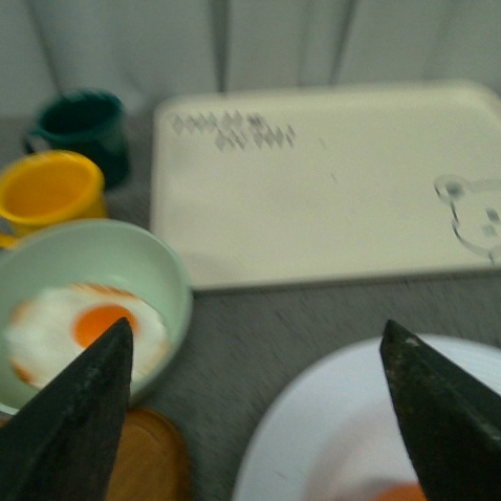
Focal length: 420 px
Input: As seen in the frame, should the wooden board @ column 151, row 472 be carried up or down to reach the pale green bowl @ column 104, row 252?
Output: up
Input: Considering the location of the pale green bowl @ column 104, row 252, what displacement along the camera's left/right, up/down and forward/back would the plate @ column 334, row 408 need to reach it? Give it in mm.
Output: 142 millimeters to the left / 86 millimeters up / 64 millimeters forward
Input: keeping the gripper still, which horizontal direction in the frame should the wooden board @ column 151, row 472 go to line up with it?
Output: right
